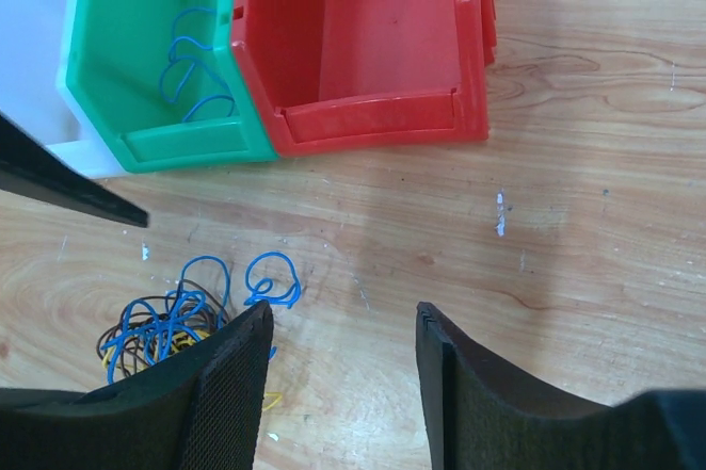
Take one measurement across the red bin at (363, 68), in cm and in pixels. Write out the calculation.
Actual size ≈ 12.0 cm
Edge pixels: (244, 78), (484, 78)
Size in pixels = 484 - 244 = 240 px
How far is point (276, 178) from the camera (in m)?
0.301
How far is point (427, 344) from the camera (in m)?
0.120
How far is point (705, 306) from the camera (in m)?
0.203
